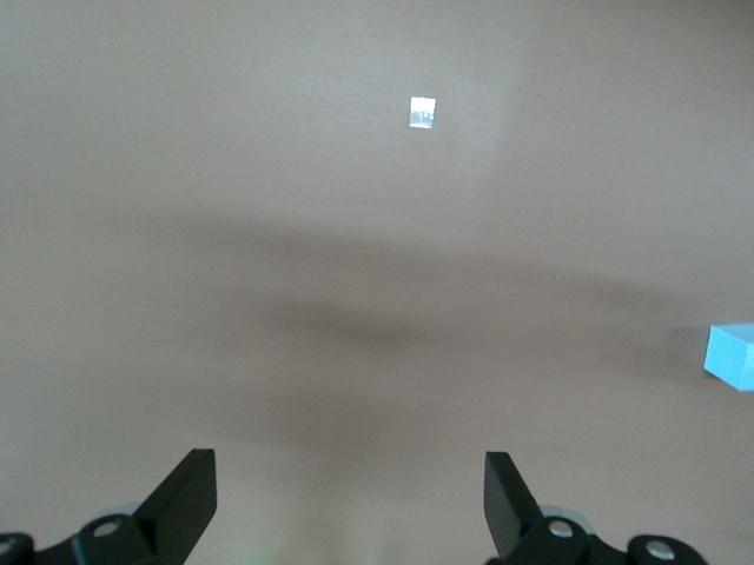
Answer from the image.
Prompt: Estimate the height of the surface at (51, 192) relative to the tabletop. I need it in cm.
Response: 0.0

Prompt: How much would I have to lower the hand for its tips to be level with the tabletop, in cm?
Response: 37.6

